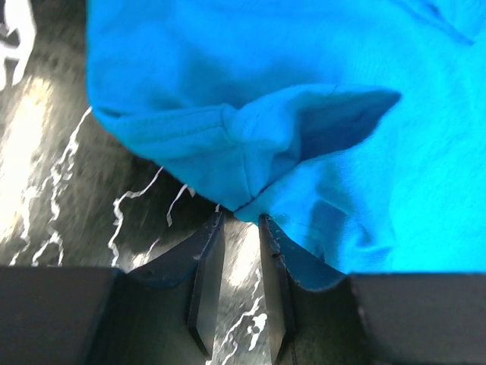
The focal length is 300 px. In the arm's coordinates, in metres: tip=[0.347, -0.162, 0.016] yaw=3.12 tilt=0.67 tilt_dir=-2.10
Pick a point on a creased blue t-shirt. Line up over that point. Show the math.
Creased blue t-shirt: at (329, 117)
Spot straight below the gripper: (238, 221)
Gap right in the picture ≈ 0.046 m
Gap up in the picture ≈ 0.052 m
Picture right, in the arm's axes = (cos(yaw), sin(yaw)) = (cos(3.12), sin(3.12)) = (-1.000, 0.022)
Picture up, in the arm's axes = (-sin(yaw), cos(yaw)) = (-0.022, -1.000)
Move = gap right · picture right + gap up · picture up = 0.046 · (-1.000, 0.022) + 0.052 · (-0.022, -1.000) = (-0.047, -0.051) m
Target = tip + move = (0.347, -0.162) + (-0.047, -0.051) = (0.300, -0.213) m
Distance to move = √((-0.047)² + (-0.051)²) = 0.069 m
Lined up before moving (within 0.02 m)? 0.069 ≥ 0.02, so no
